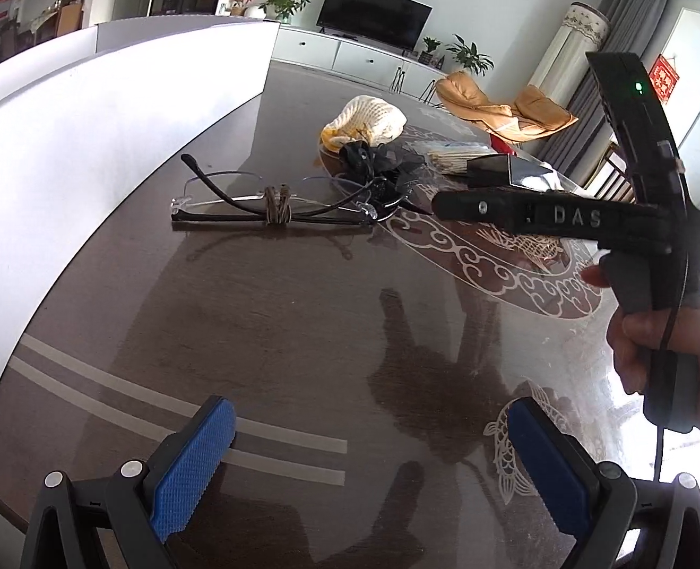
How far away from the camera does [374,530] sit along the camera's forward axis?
0.331 ft

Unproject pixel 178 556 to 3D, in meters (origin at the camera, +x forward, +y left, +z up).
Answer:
(0.073, 0.064, -0.094)

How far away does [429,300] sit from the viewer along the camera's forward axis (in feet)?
0.634

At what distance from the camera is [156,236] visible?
0.545 feet

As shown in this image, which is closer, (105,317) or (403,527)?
(403,527)

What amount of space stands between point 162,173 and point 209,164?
0.039m

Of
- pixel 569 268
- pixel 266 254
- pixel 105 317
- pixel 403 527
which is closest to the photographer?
pixel 403 527

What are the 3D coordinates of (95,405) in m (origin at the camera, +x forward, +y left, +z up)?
(0.099, 0.107, -0.048)

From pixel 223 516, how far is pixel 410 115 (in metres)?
0.537

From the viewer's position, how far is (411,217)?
0.249 m

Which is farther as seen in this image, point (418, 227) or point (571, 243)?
point (571, 243)

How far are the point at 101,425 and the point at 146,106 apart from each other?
0.188m

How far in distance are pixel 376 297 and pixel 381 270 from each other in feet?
0.074

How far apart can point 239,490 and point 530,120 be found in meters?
2.478

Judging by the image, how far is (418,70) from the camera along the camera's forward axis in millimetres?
2317

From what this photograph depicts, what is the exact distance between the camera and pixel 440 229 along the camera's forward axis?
25.1 centimetres

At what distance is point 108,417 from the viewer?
98 millimetres

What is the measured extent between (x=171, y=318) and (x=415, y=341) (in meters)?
0.124

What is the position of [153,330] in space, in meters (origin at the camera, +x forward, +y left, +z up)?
(0.130, 0.091, -0.020)

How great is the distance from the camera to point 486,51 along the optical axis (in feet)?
7.337

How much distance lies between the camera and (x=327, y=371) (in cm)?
14.4

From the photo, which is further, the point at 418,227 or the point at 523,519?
the point at 418,227

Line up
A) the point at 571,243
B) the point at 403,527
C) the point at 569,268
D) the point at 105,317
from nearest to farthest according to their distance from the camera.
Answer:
the point at 403,527
the point at 105,317
the point at 569,268
the point at 571,243
